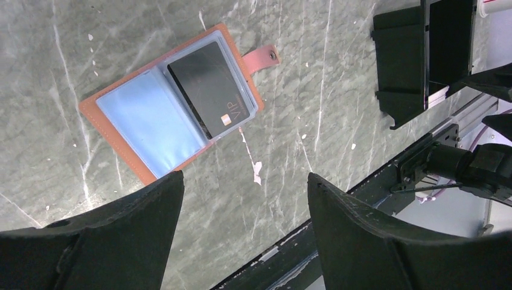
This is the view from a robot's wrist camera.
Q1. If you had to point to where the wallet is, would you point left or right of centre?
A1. left

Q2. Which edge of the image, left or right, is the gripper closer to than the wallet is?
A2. right

